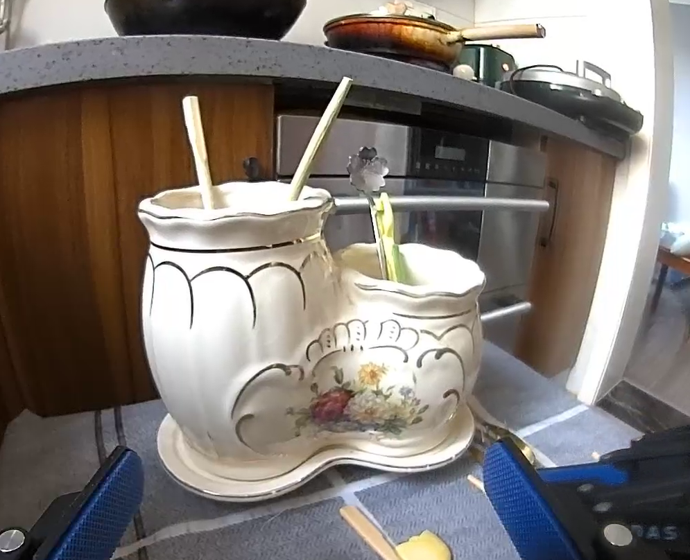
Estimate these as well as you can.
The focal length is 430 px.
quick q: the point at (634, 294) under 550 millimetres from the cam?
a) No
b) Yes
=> a
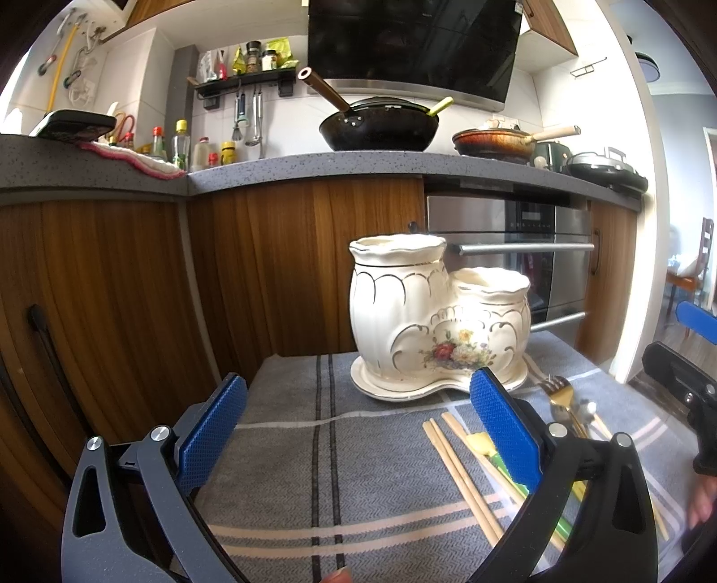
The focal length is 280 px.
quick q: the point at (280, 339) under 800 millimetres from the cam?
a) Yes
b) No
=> a
